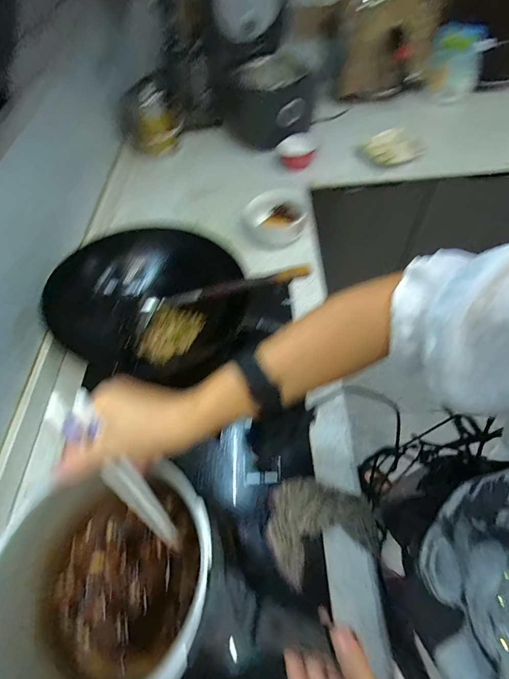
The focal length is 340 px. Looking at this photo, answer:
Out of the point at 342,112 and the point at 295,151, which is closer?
the point at 295,151

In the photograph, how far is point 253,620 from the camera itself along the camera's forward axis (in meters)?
0.30

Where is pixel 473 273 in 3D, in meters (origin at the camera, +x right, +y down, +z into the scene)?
(0.160, -0.048, 0.251)

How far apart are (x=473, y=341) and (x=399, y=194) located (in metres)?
1.00

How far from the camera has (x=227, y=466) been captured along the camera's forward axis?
22.44 inches

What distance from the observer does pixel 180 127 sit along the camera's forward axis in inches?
42.32

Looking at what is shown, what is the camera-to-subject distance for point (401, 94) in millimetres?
1229

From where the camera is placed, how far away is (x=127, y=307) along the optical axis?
601 mm

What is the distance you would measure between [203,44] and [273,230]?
2.269 ft

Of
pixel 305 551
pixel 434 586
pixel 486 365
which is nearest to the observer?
pixel 486 365

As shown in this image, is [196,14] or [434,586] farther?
[196,14]

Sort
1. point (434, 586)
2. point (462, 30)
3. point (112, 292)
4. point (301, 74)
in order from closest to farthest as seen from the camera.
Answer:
point (434, 586)
point (112, 292)
point (301, 74)
point (462, 30)

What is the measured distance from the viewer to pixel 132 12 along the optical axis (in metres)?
1.02

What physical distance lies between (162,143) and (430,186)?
2.776 ft

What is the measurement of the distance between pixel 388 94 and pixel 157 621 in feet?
5.15

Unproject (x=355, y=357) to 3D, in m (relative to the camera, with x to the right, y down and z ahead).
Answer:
(0.093, 0.017, 0.317)

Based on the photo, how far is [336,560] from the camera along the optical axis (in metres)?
0.48

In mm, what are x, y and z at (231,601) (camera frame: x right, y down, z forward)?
(-20, 232, 305)

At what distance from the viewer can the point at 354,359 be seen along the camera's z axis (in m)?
0.32

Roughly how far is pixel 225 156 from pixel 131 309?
0.76 meters

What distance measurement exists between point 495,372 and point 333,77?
1.47m

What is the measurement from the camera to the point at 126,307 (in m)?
0.60
